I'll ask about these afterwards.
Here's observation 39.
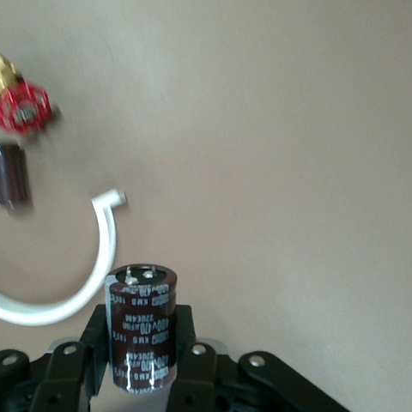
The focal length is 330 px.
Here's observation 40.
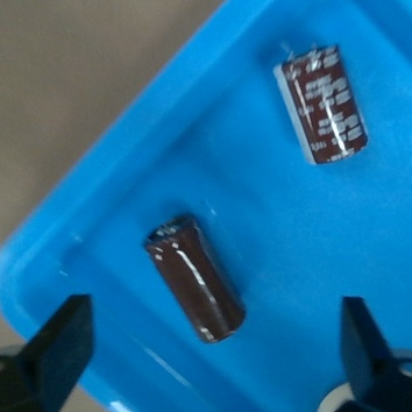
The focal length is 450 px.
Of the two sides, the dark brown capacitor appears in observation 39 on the left.
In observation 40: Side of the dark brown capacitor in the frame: right.
